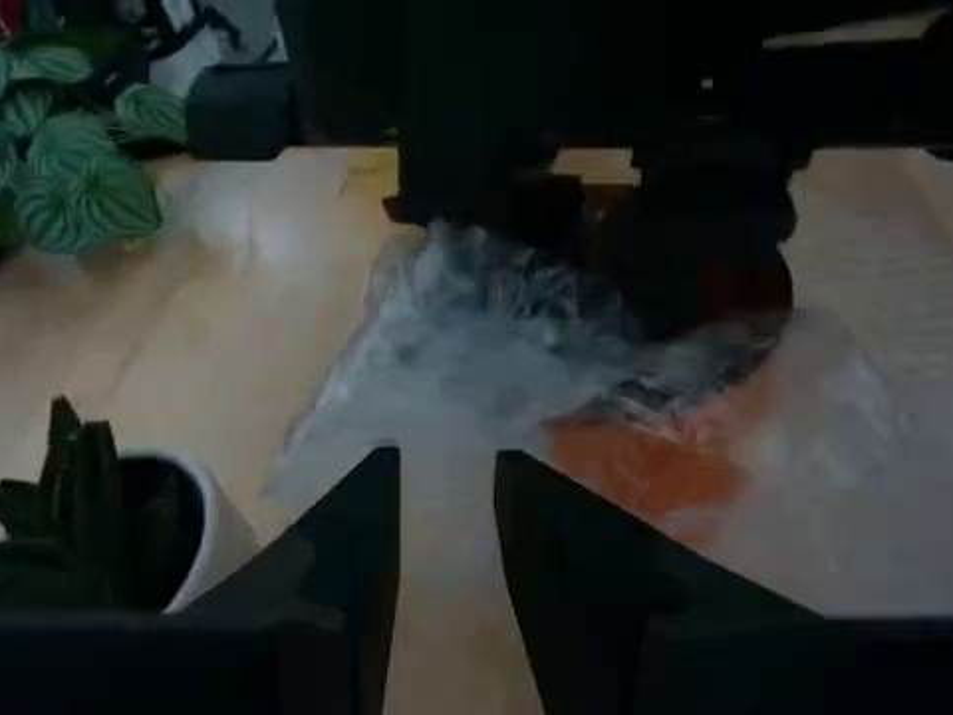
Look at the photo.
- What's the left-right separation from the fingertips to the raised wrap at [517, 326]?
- Best guess: 19 mm right.
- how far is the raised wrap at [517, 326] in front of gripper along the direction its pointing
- I'd say 38 mm.
